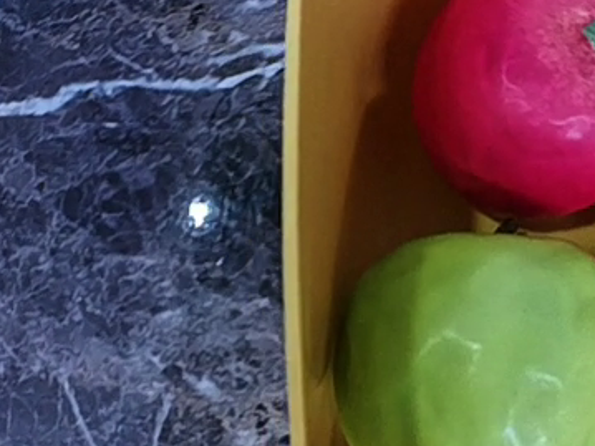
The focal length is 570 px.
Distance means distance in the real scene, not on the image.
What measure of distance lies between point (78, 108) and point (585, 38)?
0.182 metres

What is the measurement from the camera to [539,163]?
0.131 meters

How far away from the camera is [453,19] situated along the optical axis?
0.133 meters

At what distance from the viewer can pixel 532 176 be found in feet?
0.440

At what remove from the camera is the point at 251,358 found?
196 millimetres

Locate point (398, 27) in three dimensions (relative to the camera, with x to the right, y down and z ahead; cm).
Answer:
(2.6, -5.0, 13.8)

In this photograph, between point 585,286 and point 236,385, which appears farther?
point 236,385

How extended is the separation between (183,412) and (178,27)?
0.476 ft

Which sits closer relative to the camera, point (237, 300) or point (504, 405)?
point (504, 405)

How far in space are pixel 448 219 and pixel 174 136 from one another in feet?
0.339

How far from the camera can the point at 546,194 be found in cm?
13.8

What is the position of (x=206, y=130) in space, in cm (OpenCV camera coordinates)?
(-3.3, -3.4, 20.4)

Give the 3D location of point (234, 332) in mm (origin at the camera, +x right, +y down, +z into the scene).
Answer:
(-22, 39, 197)

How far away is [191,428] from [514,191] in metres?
0.138

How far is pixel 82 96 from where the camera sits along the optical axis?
21.2cm

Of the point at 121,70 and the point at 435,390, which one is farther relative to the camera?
the point at 121,70

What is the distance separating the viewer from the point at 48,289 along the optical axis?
20.8 centimetres

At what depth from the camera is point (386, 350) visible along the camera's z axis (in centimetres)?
11.9

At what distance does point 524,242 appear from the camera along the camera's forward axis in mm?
125

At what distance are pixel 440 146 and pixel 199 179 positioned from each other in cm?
9.3

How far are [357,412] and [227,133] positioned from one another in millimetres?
117
